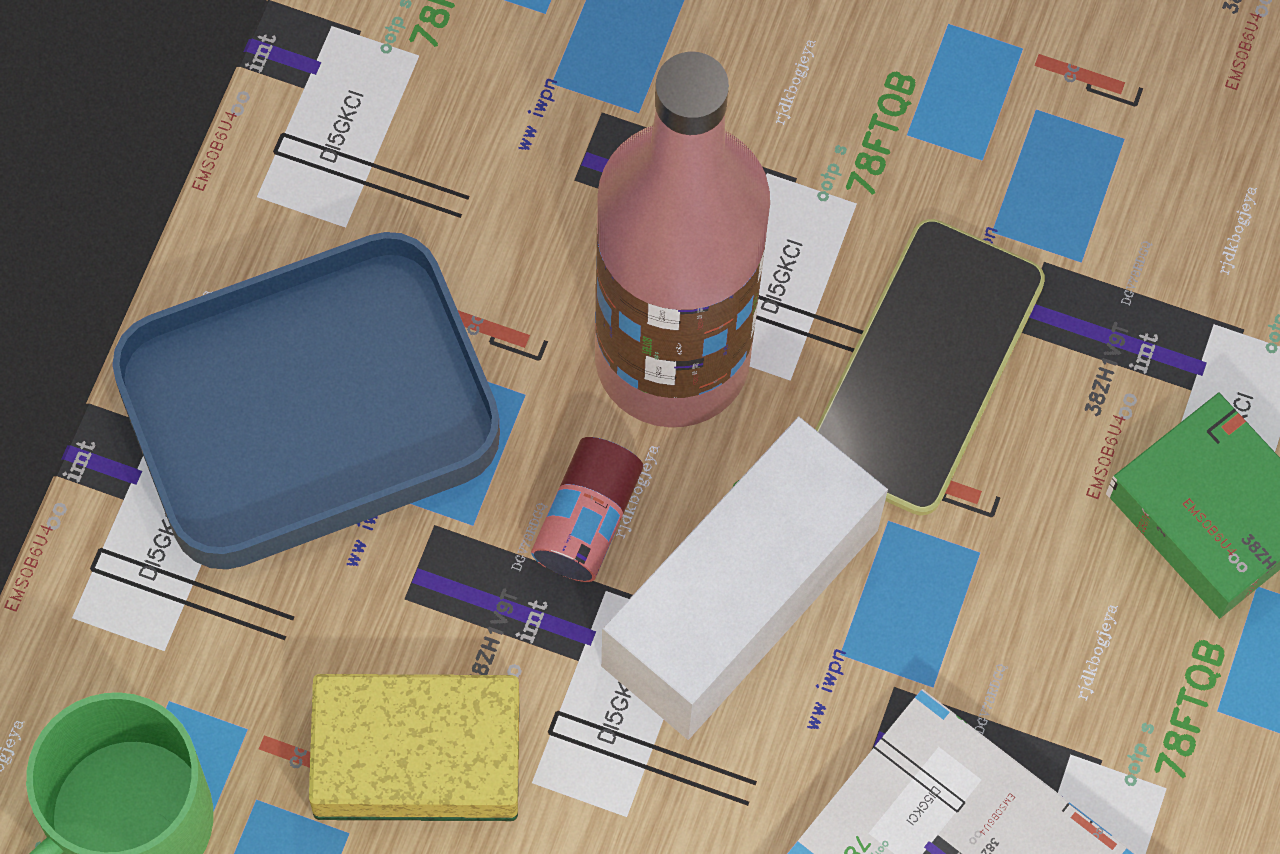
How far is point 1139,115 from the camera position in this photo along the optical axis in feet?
6.015

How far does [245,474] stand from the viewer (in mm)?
1755

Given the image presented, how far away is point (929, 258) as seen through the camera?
1.795 meters

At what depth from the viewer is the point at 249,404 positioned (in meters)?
1.768

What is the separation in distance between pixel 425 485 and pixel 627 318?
146mm

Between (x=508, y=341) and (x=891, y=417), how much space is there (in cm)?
19.0

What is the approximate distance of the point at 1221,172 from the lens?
1.823 m

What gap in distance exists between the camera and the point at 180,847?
164.7 centimetres

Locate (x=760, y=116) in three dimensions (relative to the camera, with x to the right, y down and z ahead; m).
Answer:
(0.060, -0.155, 1.829)

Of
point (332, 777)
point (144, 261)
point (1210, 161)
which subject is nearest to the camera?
point (332, 777)

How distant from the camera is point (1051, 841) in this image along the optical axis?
1.673 meters

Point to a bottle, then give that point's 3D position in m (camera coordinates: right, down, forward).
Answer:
(679, 254), at (0.017, -0.075, 1.586)

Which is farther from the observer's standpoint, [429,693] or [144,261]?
[144,261]

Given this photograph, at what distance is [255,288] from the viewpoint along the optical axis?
5.818ft

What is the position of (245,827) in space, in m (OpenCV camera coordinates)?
(-0.183, 0.185, 1.698)

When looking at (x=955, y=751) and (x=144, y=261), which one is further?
(x=144, y=261)

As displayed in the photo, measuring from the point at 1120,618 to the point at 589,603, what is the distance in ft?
0.828

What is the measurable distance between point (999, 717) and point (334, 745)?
0.312 m

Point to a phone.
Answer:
(930, 361)
